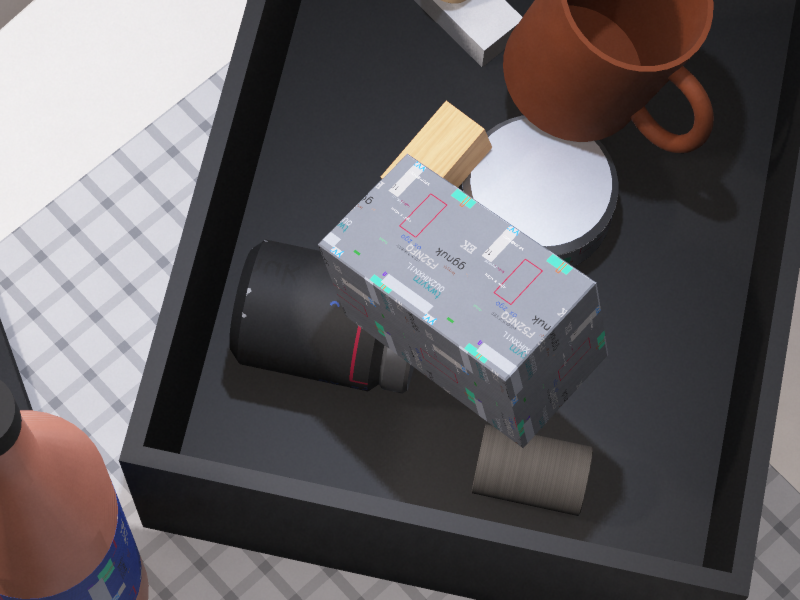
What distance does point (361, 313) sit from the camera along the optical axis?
1.01 m

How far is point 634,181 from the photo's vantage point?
114.3 cm

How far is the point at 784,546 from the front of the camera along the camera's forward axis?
42.16 inches

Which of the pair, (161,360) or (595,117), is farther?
(595,117)

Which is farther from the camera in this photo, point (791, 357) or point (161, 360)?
point (791, 357)

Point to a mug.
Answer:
[602, 85]

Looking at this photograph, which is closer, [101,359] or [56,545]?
[56,545]

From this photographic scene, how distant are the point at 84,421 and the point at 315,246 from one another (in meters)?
0.16

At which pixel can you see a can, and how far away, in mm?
(547,187), 1102 mm

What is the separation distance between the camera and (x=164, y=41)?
3.847ft

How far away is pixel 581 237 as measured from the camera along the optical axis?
109.2 cm

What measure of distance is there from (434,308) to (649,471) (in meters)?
0.20

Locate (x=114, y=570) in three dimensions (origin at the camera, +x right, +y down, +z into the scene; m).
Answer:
(-0.132, 0.125, 0.938)

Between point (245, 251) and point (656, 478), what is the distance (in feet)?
0.84

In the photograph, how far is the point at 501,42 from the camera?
115.9 centimetres

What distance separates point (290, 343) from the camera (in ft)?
3.43

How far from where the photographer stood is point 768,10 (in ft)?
3.89

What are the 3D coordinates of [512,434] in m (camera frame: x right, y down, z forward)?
(0.054, 0.065, 0.981)

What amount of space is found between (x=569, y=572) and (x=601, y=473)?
0.401 feet
